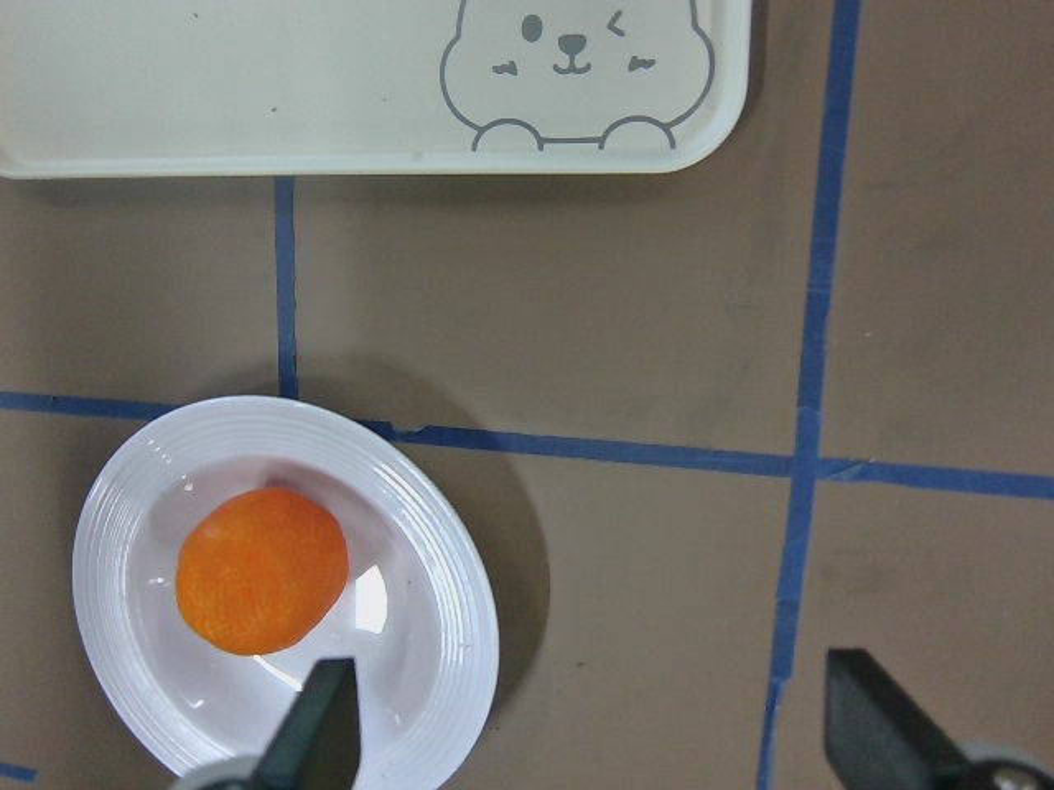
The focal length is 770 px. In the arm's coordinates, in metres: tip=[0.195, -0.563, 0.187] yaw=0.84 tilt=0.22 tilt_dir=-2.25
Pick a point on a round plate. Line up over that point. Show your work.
Round plate: pixel (415, 621)
Spot straight below the gripper: (651, 468)
Offset right in the picture ~ -0.115 m
Offset up in the picture ~ -0.079 m
Picture right, in the arm's axes = (cos(yaw), sin(yaw)) = (cos(0.84), sin(0.84)) = (0.667, 0.745)
Picture up, in the arm's axes = (-sin(yaw), cos(yaw)) = (-0.745, 0.667)
Move = offset right * picture right + offset up * picture up = -0.115 * (0.667, 0.745) + (-0.079) * (-0.745, 0.667) = (-0.018, -0.138) m
New position = tip + move = (0.195, -0.563) + (-0.018, -0.138) = (0.177, -0.701) m
Length of the move = sqrt((-0.018)**2 + (-0.138)**2) = 0.139 m
Lined up before moving (within 0.02 m)? 0.139 >= 0.02, so no
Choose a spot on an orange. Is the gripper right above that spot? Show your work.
Orange: pixel (261, 575)
Spot straight below the gripper: (651, 468)
Offset right in the picture ~ -0.160 m
Offset up in the picture ~ -0.036 m
Picture right, in the arm's axes = (cos(yaw), sin(yaw)) = (cos(0.84), sin(0.84)) = (0.667, 0.745)
Picture up, in the arm's axes = (-sin(yaw), cos(yaw)) = (-0.745, 0.667)
Move = offset right * picture right + offset up * picture up = -0.160 * (0.667, 0.745) + (-0.036) * (-0.745, 0.667) = (-0.080, -0.143) m
New position = tip + move = (0.195, -0.563) + (-0.080, -0.143) = (0.115, -0.706) m
Length of the move = sqrt((-0.080)**2 + (-0.143)**2) = 0.164 m
Lined up (within 0.02 m)? 0.164 >= 0.02, so no
